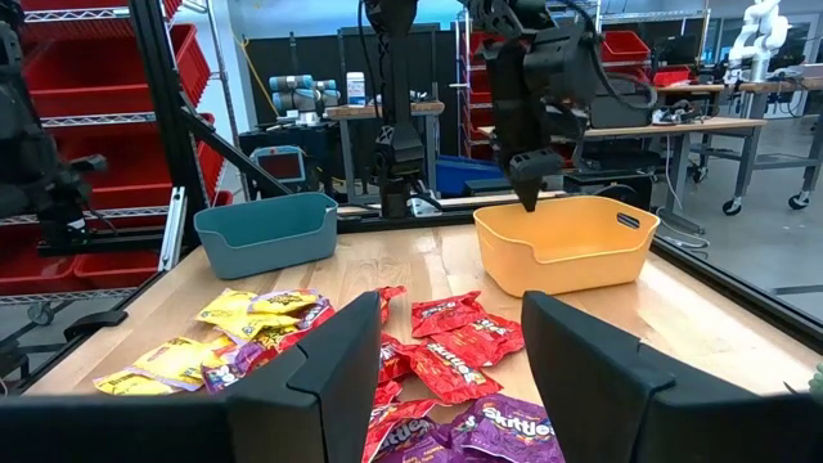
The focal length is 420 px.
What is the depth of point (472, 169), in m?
2.791
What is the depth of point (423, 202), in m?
0.816
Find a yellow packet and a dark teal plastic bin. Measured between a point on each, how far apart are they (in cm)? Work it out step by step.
Yellow packet: pixel (124, 383), depth: about 35.5 cm
Dark teal plastic bin: pixel (280, 225), depth: about 70.5 cm
Offset across the image: about 14.4 cm
Depth offset = 70.5 - 35.5 = 35.0 cm
Straight-line distance = sqrt(offset across the image^2 + depth offset^2) = sqrt(14.4^2 + 35.0^2) = 37.8 cm
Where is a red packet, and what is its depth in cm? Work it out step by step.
Pixel: (446, 314)
Edges: (412, 321), (483, 307)
Span in the image = sqrt((483 - 412)^2 + (321 - 307)^2) = 72 px
Physical span: about 7.7 cm
Distance from the camera = focal length * physical span / span in the image = 420 * 7.7 / 72 = 44.9 cm
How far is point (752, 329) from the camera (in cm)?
40.2
